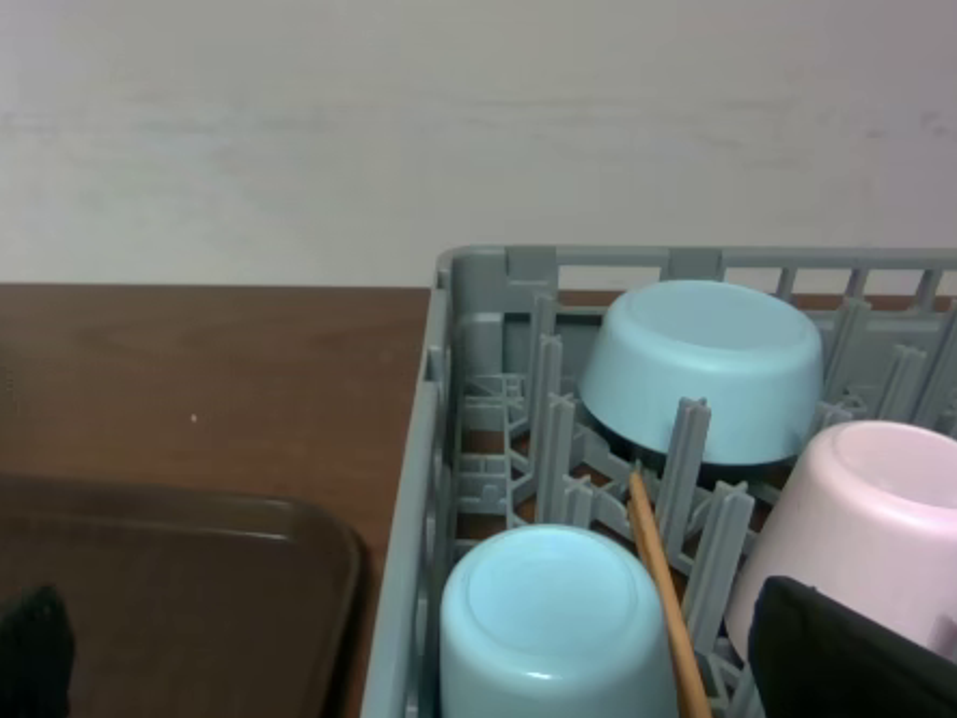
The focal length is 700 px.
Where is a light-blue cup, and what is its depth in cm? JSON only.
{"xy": [557, 671], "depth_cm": 15.8}
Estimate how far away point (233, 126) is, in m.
0.56
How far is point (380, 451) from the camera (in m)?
0.41
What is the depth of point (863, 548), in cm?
20.5
